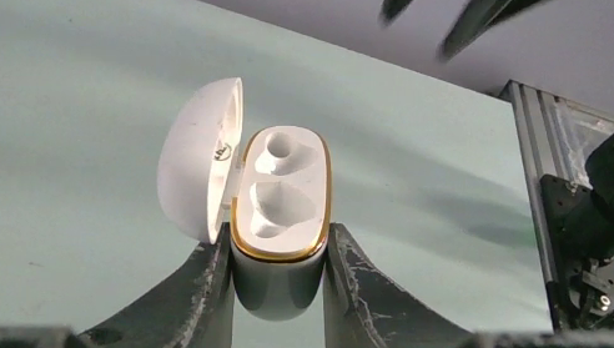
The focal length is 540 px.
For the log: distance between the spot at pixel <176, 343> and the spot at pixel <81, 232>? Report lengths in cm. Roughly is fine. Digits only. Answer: 43
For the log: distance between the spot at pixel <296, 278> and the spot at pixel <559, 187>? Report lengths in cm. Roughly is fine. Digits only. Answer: 63
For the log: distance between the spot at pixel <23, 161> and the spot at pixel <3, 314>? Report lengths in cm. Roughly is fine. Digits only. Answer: 16
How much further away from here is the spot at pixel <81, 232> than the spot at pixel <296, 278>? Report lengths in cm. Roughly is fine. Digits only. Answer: 34
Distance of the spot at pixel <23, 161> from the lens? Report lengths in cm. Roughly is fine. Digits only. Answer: 49
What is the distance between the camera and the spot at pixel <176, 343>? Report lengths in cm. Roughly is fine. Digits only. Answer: 7
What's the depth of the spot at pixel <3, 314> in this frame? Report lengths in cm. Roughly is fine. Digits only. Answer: 39
